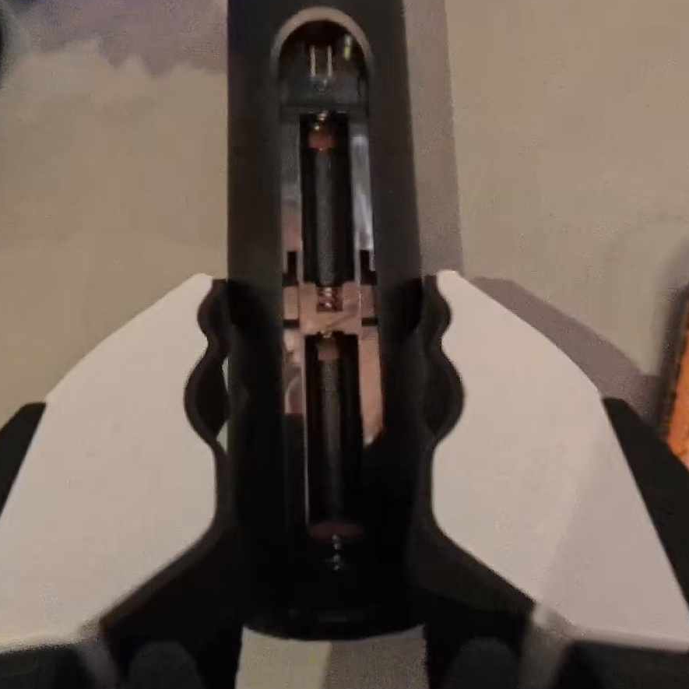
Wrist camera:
* **camera-to-surface at (237, 163) distance (m):** 0.140
* **estimated 3D distance, the surface at (41, 288) to the surface at (243, 574) (m):** 0.193
* **camera range to the surface at (166, 32) (m):** 0.249
* **lens-to-surface at (243, 574) distance (m):** 0.123
* **the surface at (314, 91) distance to camera (m):** 0.136
